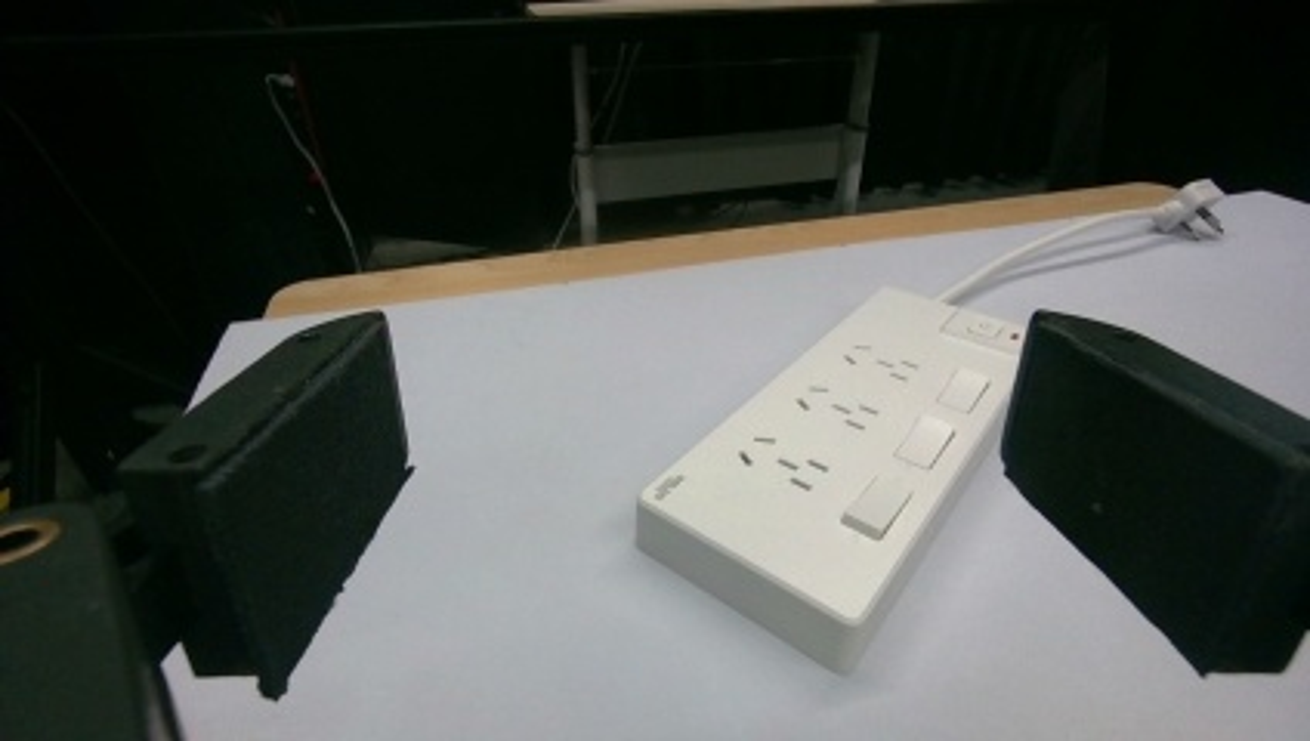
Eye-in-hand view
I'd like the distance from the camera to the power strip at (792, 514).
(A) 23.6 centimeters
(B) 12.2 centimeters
(A) 23.6 centimeters
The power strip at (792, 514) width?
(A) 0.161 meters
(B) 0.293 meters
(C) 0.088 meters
(C) 0.088 meters
